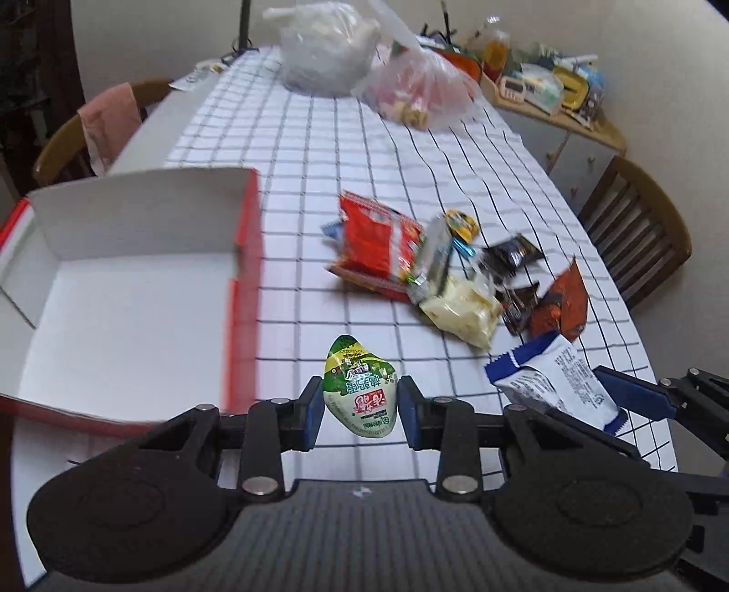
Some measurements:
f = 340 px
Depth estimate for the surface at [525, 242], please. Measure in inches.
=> 15.3
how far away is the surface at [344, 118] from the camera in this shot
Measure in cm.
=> 56.0
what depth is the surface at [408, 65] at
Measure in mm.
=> 502
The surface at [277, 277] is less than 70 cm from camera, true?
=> Yes.
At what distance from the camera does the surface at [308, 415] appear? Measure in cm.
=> 10.8
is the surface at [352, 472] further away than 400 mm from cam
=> No.
